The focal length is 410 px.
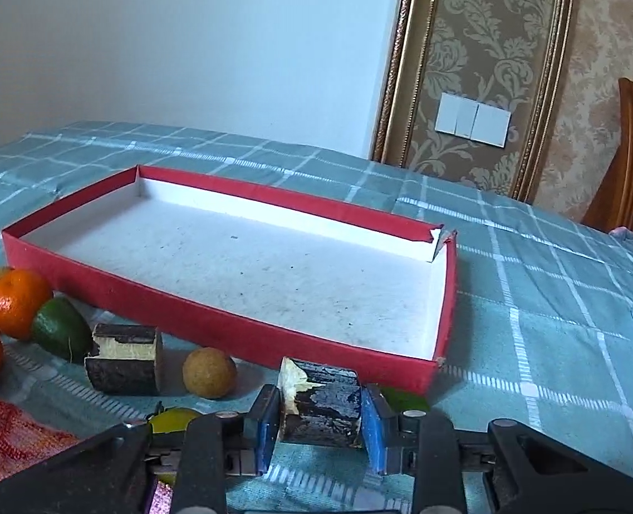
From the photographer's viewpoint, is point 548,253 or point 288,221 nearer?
point 288,221

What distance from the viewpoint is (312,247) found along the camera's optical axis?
354 millimetres

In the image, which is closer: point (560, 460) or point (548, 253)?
point (560, 460)

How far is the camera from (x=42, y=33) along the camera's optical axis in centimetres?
80.9

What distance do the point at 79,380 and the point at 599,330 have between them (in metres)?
0.40

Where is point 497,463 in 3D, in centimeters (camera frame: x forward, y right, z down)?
(7.1, 3.7, 4.1)

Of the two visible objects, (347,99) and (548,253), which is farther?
(347,99)

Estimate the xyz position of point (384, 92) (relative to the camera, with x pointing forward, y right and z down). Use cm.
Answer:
(82.9, 14.3, -35.3)

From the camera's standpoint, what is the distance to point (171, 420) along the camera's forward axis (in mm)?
137

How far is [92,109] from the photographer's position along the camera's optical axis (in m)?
0.92

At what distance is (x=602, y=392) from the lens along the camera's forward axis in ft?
0.78

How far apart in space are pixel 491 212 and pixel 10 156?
0.75 metres

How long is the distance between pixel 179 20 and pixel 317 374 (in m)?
0.98

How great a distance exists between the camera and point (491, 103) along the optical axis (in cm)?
84.2

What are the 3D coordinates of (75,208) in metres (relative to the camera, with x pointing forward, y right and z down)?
(0.327, -0.215, -0.048)

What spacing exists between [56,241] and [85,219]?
0.04 m

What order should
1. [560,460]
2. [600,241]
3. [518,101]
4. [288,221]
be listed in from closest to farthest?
[560,460]
[288,221]
[600,241]
[518,101]

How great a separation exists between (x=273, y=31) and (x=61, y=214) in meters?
0.73

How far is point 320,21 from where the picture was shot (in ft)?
2.77

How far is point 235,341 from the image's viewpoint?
0.21m

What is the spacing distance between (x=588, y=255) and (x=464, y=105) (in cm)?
49.0

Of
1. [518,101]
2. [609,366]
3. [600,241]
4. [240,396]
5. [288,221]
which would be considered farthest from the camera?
[518,101]

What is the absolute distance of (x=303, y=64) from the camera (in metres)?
0.89
